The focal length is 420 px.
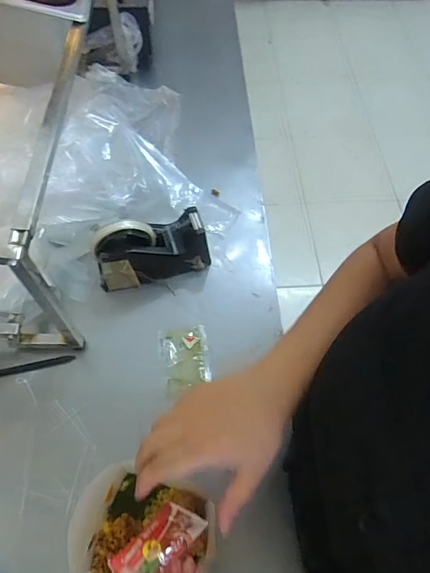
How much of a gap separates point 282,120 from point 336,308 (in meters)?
1.869

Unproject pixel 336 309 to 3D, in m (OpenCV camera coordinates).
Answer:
(0.113, 0.022, 0.390)

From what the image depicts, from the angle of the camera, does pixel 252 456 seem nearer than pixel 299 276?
Yes

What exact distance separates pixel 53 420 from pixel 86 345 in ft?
0.338

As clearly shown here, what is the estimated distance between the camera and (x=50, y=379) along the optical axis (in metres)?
0.552

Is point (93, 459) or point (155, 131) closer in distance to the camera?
point (93, 459)

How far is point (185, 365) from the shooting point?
1.845ft

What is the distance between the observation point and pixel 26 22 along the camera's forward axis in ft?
1.805

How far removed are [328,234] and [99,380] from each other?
138.8 centimetres

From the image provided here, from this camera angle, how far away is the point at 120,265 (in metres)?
0.577

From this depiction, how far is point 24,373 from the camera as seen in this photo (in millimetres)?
556

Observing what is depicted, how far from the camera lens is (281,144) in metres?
1.996

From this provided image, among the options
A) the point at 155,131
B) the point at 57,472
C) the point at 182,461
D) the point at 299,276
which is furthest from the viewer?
the point at 299,276

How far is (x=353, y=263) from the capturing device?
0.429m

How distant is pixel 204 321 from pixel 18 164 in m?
0.313

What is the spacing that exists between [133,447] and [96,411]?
6.6 centimetres

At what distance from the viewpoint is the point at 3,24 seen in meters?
0.554

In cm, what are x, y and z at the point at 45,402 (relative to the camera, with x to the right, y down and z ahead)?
(-21.7, 14.9, 53.9)

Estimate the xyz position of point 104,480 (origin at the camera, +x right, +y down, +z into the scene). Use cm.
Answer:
(-11.1, 19.5, 42.1)

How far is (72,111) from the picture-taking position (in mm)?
661

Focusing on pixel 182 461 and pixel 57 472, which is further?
pixel 57 472

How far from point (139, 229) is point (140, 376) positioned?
0.197 meters

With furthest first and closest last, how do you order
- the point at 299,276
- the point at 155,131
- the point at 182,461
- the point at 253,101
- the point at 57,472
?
the point at 253,101 → the point at 299,276 → the point at 155,131 → the point at 57,472 → the point at 182,461
